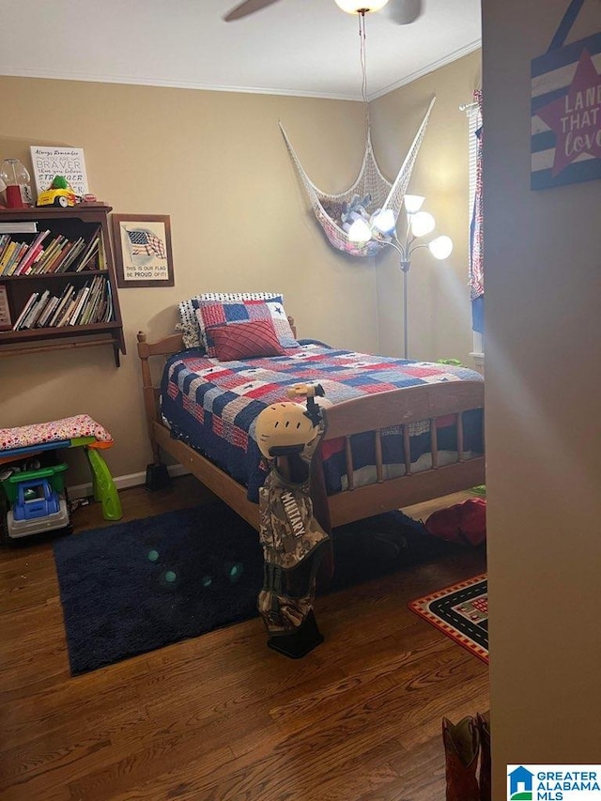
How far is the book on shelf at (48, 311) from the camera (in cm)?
349.6
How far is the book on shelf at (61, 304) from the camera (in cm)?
352.7
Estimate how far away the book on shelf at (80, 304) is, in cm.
357.2
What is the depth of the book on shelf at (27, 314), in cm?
344.7
